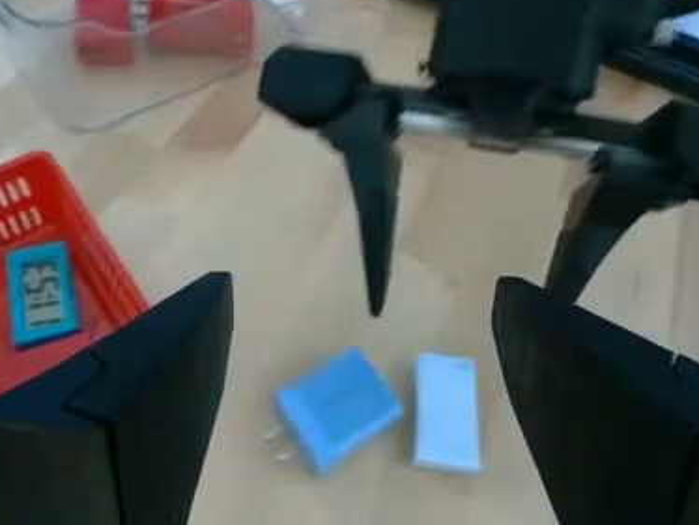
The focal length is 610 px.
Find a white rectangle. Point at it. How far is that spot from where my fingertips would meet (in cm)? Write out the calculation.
Where the fingertips would meet: at (360, 300), depth ≈ 11.0 cm
White rectangle: at (447, 411), depth ≈ 33.9 cm
Ahead = object depth - fingertip depth = 33.9 - 11.0 = 22.9 cm
Right of the fingertips ≈ 7.0 cm
Down from the fingertips ≈ 10.3 cm
Distance = √(ahead² + right² + down²) = √(22.9² + 7.0² + 10.3²) = 26.1 cm
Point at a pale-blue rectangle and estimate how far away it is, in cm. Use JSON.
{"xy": [337, 406], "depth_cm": 32.2}
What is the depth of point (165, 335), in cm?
7.9
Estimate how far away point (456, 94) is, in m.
0.234
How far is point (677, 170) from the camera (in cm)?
20.7
